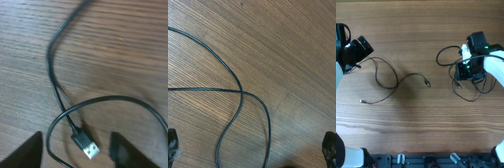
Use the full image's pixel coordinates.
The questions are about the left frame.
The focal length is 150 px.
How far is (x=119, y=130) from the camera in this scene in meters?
0.129

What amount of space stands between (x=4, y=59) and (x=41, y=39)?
41mm

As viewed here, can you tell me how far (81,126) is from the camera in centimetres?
13.6

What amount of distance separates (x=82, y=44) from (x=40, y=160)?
0.269 ft

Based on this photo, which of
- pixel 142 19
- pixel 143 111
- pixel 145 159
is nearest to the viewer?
pixel 145 159

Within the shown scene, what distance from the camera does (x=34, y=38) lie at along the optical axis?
0.119 meters

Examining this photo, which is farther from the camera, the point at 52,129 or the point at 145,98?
the point at 52,129

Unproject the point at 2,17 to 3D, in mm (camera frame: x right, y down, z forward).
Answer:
(-66, -54, 119)

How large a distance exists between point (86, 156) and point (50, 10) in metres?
0.132

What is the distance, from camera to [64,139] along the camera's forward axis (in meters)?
0.146

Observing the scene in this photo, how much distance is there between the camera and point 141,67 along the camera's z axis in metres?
0.108

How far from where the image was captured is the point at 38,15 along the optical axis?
11.2 centimetres

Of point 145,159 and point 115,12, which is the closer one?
point 145,159

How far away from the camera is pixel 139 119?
0.121 metres

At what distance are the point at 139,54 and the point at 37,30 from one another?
0.257 feet

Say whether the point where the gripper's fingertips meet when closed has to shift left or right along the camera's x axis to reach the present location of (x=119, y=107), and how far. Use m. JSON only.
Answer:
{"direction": "right", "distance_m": 0.032}

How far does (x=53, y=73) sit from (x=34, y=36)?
34 millimetres

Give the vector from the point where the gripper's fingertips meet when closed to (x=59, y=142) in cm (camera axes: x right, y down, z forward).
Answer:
(-2.1, 2.4, 5.4)

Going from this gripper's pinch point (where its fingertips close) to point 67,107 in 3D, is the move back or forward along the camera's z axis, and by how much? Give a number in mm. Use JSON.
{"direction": "forward", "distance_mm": 38}

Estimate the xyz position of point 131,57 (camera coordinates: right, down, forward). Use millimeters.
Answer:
(33, -19, 108)

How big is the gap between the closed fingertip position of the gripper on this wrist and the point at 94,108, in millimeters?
37

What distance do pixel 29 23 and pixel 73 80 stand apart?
0.056 m

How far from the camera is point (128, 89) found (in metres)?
0.116

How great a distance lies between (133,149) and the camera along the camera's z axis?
70 millimetres

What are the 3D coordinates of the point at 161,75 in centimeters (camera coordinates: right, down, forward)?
(5.4, -0.6, 10.7)

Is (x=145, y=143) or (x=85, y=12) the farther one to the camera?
(x=145, y=143)

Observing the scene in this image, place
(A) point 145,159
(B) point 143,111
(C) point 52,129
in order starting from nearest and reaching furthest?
(A) point 145,159, (B) point 143,111, (C) point 52,129
